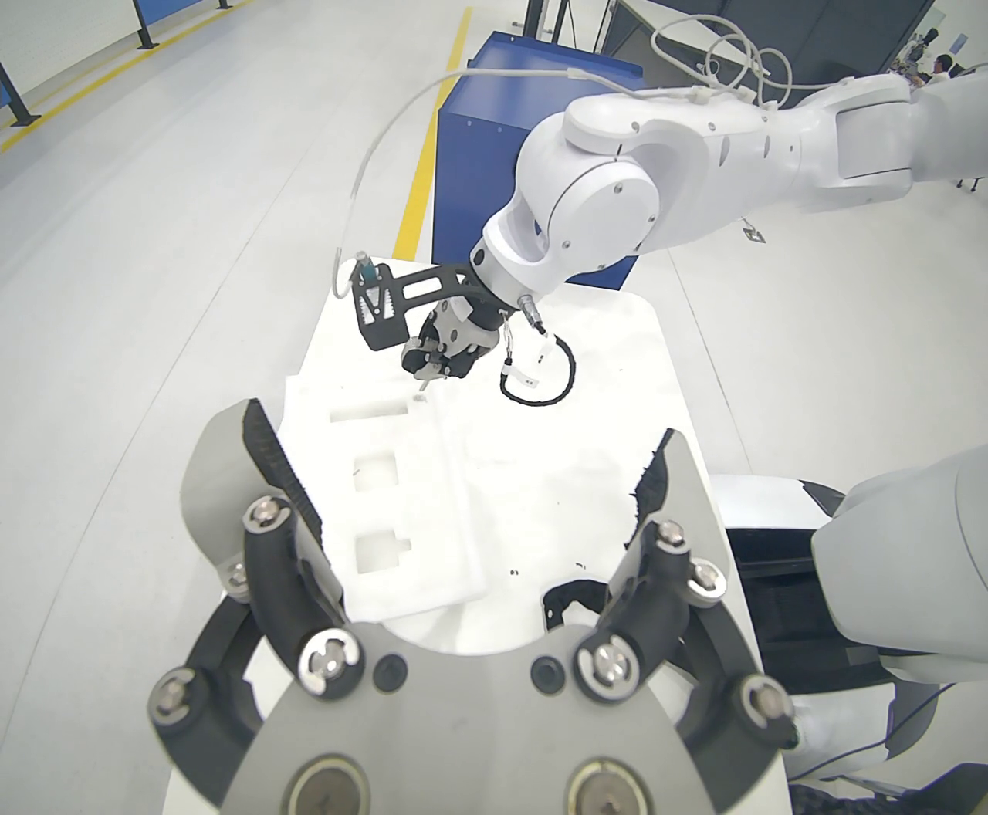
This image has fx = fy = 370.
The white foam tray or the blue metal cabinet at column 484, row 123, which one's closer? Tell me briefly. It's the white foam tray.
